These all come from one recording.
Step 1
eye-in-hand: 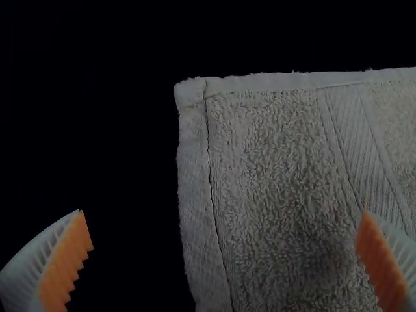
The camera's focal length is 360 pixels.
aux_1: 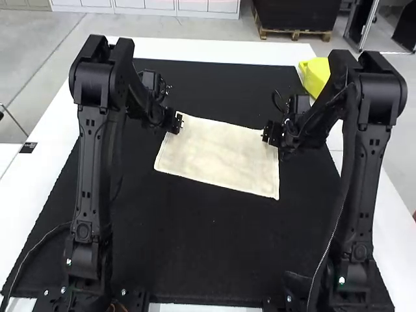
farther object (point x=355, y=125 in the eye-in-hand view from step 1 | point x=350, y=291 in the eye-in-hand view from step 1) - Point x=355, y=125 in the eye-in-hand view from step 1.
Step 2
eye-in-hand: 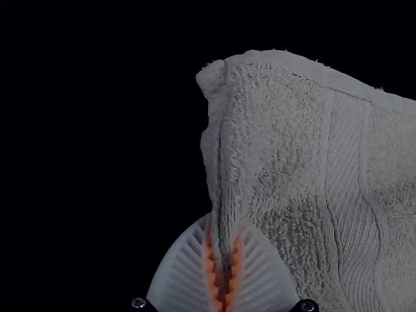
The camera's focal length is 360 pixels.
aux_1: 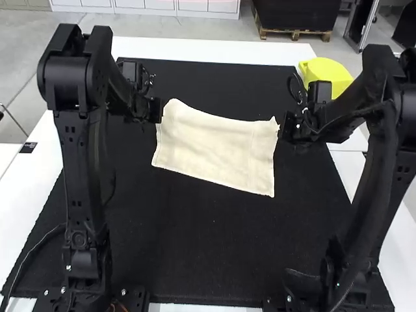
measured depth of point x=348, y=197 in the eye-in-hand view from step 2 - 15.9 cm.
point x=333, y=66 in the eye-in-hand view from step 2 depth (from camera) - 26.2 cm.
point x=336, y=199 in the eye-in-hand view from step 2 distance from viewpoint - 15.8 cm.
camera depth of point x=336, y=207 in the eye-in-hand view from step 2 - 15.7 cm.
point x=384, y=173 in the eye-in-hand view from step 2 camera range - 16.6 cm.
